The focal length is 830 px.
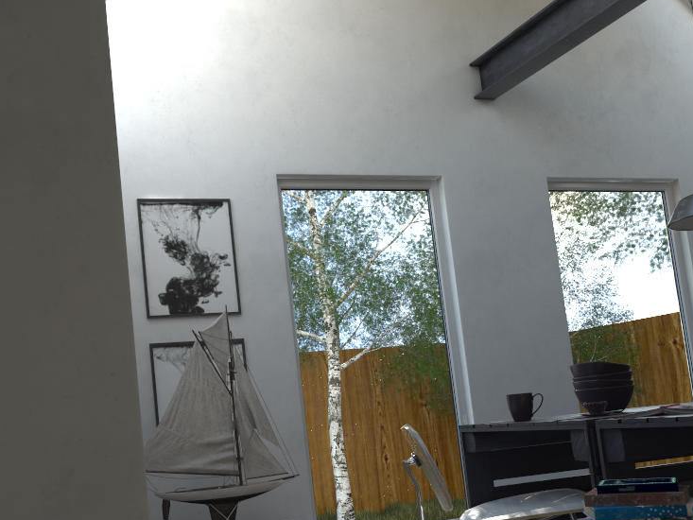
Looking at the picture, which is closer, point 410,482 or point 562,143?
point 410,482

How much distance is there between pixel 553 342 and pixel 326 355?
1.35 m

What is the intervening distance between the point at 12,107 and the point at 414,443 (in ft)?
6.11

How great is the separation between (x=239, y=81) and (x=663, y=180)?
2.75m

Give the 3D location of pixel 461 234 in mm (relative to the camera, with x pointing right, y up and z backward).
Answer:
(624, 137, -4687)

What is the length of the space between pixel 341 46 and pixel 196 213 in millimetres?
1294

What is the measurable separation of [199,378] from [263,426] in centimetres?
35

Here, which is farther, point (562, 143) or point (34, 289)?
point (562, 143)

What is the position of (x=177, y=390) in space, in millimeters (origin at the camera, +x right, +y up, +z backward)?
(-707, -543, -3359)

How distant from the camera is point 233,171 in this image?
4177 millimetres

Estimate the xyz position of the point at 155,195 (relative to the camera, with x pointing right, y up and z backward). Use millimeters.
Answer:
(-923, 317, -3972)

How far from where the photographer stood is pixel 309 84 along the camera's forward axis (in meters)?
4.47

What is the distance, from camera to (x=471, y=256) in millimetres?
4686

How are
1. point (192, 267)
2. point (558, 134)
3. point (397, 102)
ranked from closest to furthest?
point (192, 267)
point (397, 102)
point (558, 134)

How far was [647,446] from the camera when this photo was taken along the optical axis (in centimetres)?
280

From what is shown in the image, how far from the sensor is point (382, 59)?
15.4 ft

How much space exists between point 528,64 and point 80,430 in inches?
133

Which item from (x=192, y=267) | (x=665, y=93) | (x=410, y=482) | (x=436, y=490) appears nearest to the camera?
(x=436, y=490)

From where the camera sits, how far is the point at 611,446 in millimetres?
2803

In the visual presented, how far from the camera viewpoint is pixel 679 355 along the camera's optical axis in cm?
527

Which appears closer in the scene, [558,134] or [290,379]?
[290,379]

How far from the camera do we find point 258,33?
4405mm

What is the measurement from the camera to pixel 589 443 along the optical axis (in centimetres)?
288
